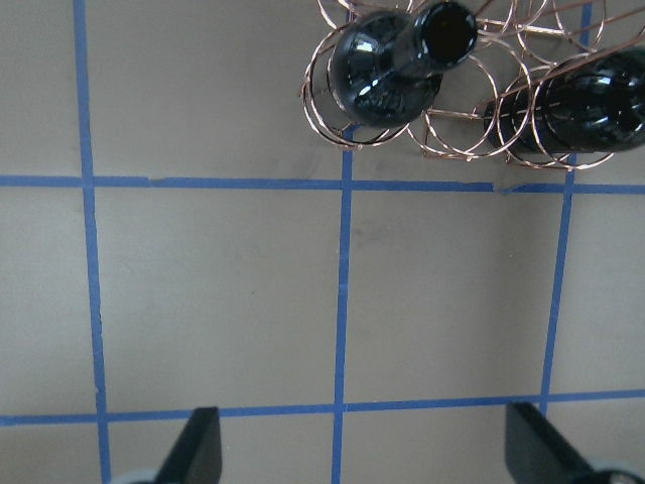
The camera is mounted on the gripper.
Pointing the fingers straight at the bottle at (390, 57) calls for a shift of 0.024 metres right and 0.151 metres up.
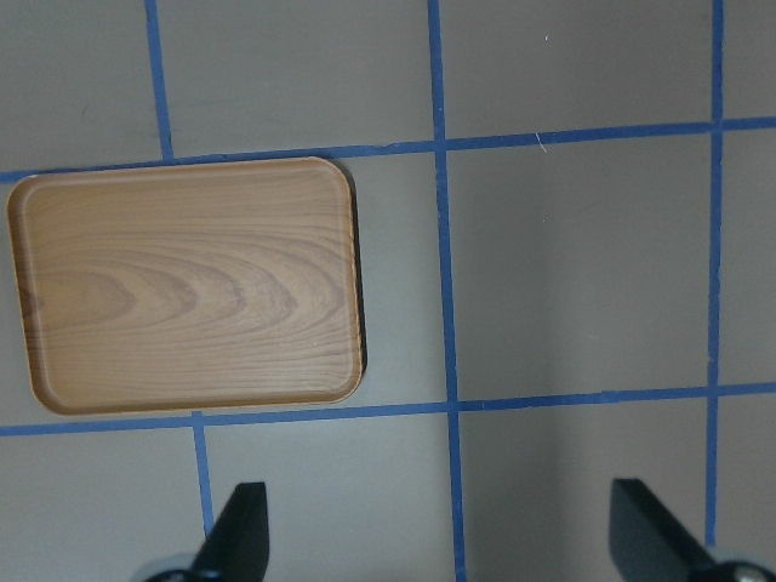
Pointing the fingers straight at the tray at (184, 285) calls for a shift of 0.201 metres left and 0.027 metres up.
